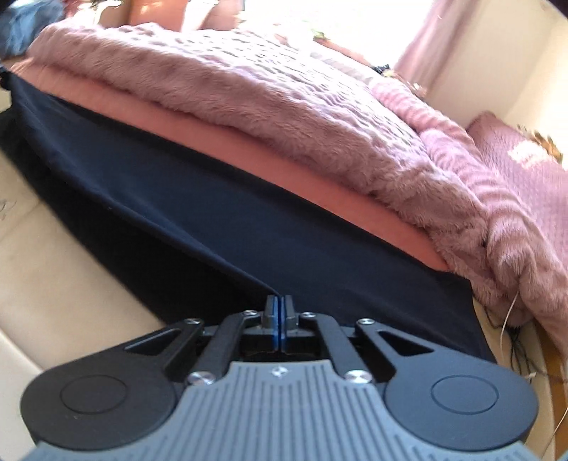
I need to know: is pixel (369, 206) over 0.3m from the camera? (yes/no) yes
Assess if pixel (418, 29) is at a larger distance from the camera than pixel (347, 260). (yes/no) yes
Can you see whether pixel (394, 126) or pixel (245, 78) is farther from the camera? pixel (394, 126)
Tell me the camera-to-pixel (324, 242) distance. roughly 0.310m
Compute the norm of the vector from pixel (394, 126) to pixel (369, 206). roughly 0.699m
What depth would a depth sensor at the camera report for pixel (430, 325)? roughly 0.270m
